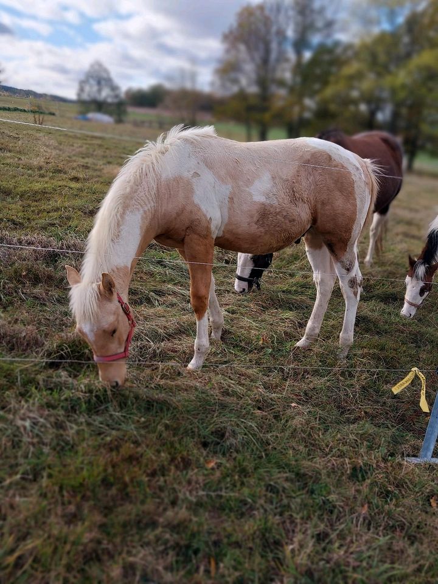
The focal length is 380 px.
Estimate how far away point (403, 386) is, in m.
3.020
